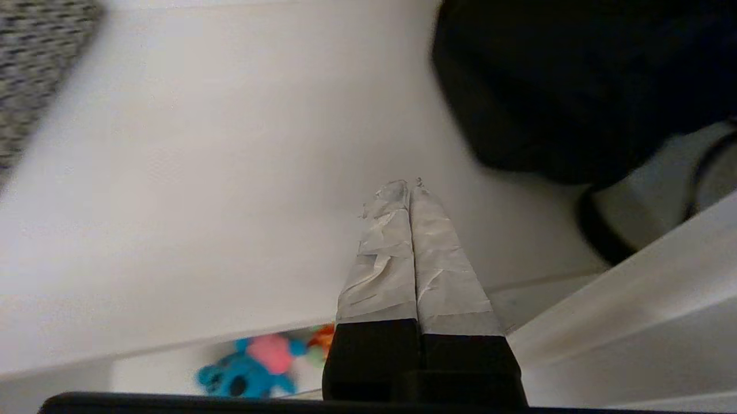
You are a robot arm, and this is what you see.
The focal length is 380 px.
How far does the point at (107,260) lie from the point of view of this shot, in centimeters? 34.7 centimeters
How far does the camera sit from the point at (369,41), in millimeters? 545 millimeters
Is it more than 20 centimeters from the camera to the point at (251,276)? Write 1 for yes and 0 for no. 1
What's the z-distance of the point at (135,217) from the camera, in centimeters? 37.5 centimeters
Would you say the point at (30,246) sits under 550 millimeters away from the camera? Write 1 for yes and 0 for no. 1
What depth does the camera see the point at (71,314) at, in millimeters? 317 millimeters
